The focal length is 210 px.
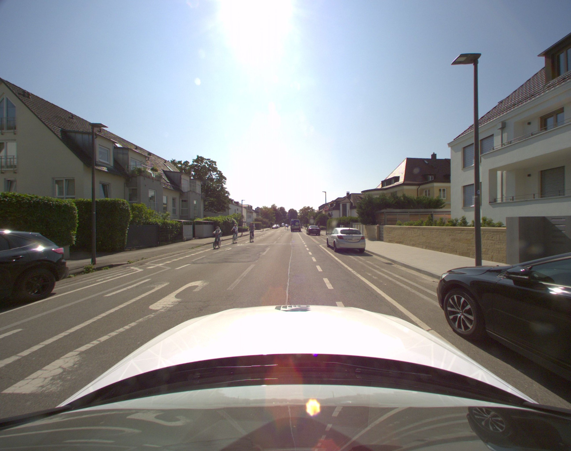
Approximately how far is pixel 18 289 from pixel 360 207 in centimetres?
2178

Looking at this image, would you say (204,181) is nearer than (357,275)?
No

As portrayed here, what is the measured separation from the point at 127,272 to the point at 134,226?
8849mm

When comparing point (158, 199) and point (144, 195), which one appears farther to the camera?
point (158, 199)

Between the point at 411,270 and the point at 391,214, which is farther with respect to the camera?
the point at 391,214

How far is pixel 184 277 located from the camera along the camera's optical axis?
6.39 metres

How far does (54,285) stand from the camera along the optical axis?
5044mm

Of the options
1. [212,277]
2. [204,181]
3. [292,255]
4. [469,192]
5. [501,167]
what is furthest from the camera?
[204,181]

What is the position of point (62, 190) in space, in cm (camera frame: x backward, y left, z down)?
(-1643, 1745, -256)

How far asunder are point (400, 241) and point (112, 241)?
1827 centimetres

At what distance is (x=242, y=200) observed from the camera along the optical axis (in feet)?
119

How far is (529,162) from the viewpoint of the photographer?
1154 centimetres

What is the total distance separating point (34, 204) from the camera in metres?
8.61

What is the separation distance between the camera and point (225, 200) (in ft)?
134

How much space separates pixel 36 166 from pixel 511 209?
3158cm

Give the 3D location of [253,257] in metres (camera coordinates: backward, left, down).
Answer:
(-9.98, 1.70, 1.51)

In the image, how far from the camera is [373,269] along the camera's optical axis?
7.46m

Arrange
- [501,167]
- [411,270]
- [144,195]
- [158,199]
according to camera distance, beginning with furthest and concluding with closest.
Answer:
[158,199] > [144,195] > [501,167] > [411,270]

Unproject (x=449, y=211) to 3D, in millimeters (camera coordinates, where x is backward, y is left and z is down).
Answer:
(-19722, -14771, -1208)

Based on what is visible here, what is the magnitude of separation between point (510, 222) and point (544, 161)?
813 cm

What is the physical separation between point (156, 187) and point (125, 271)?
1739 cm

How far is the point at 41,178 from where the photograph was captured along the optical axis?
1608 centimetres

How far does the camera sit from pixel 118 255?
11428 millimetres
